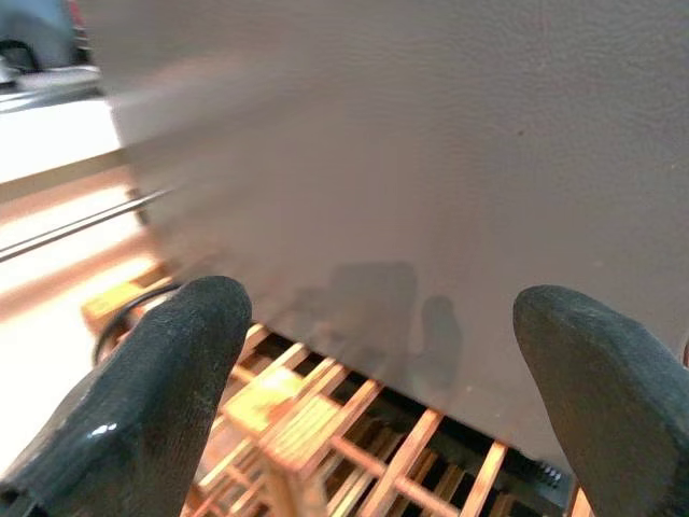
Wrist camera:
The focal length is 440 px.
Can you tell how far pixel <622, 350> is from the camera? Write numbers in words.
Sixty-eight millimetres.
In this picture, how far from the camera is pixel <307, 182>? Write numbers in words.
Two hundred fifty-six millimetres.
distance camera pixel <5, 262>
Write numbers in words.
Three hundred fifty-five millimetres.
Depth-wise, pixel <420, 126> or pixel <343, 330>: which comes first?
Pixel <420, 126>.
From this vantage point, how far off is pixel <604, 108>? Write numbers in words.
One hundred forty-eight millimetres.
